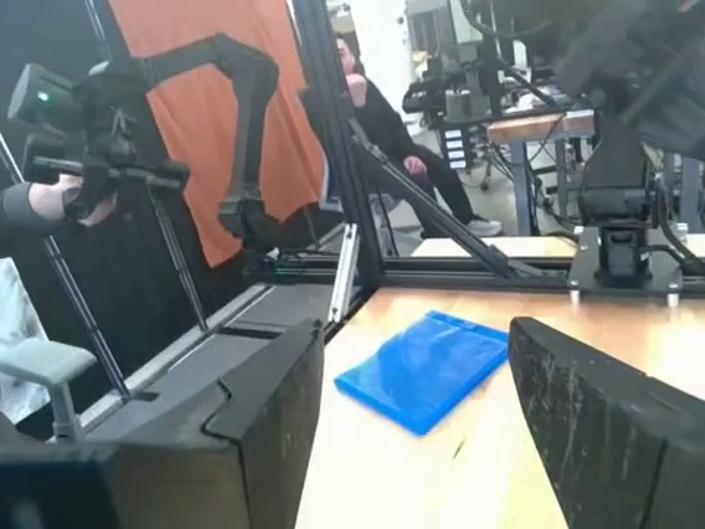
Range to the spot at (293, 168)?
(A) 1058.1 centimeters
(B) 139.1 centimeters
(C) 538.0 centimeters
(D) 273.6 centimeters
D
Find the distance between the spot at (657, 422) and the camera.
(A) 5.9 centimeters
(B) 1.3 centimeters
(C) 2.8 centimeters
A
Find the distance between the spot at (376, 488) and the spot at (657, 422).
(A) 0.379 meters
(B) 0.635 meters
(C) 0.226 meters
A
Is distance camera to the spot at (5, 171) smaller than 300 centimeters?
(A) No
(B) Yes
B
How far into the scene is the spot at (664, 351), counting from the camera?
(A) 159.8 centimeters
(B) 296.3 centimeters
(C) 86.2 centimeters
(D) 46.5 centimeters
D
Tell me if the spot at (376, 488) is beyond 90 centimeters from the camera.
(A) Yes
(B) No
B
